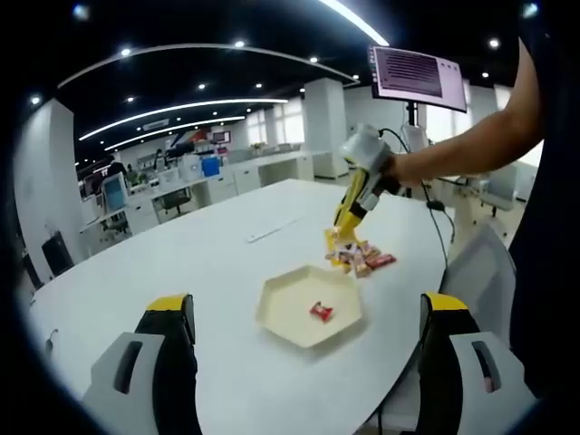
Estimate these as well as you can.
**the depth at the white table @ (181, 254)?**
The depth is 59.4cm.

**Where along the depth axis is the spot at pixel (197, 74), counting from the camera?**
The spot at pixel (197, 74) sits about 277.3cm away.

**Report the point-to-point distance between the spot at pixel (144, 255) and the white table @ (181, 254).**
~22.1cm

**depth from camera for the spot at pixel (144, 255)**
Roughly 58.3cm.

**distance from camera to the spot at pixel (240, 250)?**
About 60.2cm.

